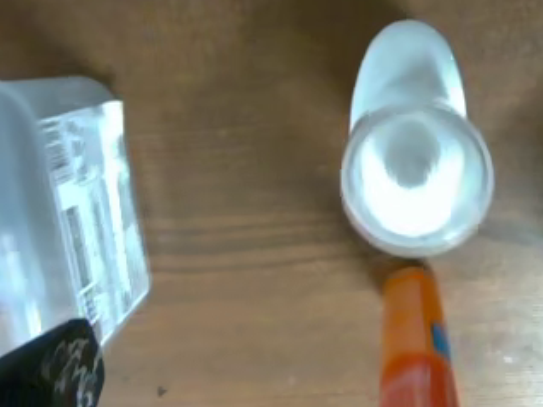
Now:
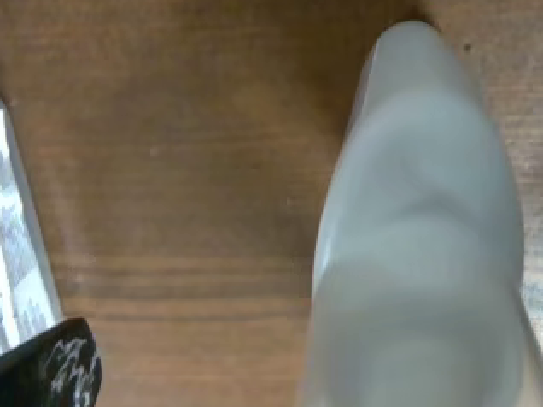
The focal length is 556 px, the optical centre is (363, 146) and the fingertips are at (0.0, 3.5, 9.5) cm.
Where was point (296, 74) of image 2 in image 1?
[320, 70]
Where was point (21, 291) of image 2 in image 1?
[128, 235]
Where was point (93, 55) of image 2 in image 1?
[181, 65]
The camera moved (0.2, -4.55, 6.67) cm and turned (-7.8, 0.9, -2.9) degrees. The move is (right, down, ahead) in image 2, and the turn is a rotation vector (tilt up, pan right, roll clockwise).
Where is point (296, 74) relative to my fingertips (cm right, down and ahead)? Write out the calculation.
In image 1: (320, 70)
Lens distortion: small
With the camera's turn undone = (320, 70) rotated by (7.8, -0.9, 2.9) degrees = (316, -12)
Disparity in y = -12 - 74 = -86 px
Pixels from centre = -12 - 146 = -158 px
Depth = (focal length * move down - pixels from centre * move ahead) / disparity = (556 * (-4.55) - (-158) * 6.67) / (-86) = (-2529.8 - (-1053.86)) / (-86) = -1475.94 / (-86) = 17.2 cm
Right of the camera = (x - centre x) * depth / focal length = (296 - 363) * 17.2 / 556 = -2.1 cm
Down from the camera = (y - centre y) * depth / focal length = (74 - 146) * 17.2 / 556 = -2.2 cm
Offset = (right, down, depth) - fingertips = (-2.1, -2.2, 17.2) - (0.0, 3.5, 9.5) = (-2.1, -5.7, 7.7) cm
Between the fingers? no
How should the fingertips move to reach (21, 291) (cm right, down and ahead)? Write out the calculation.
In image 1: (128, 235)
Lens distortion: small
With the camera's turn undone = (128, 235) rotated by (7.8, -0.9, 2.9) degrees = (118, 147)
Disparity in y = 147 - 291 = -144 px
Pixels from centre = 147 - 146 = 1 px
Depth = (focal length * move down - pixels from centre * move ahead) / disparity = (556 * (-4.55) - 1 * 6.67) / (-144) = (-2529.8 - 6.67) / (-144) = -2536.47 / (-144) = 17.6 cm
Right of the camera ≈ -11.0 cm
Down from the camera ≈ 4.6 cm
Offset = (right, down, depth) - fingertips = (-11.0, 4.6, 17.6) - (0.0, 3.5, 9.5) = (-11.0, 1.1, 8.1) cm
Between the fingers? no
